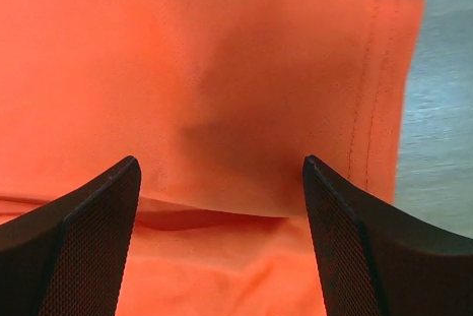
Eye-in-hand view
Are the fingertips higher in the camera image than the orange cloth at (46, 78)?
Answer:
No.
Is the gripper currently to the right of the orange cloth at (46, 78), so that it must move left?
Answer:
yes
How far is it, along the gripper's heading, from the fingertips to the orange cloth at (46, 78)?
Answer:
The orange cloth at (46, 78) is 4.9cm ahead.
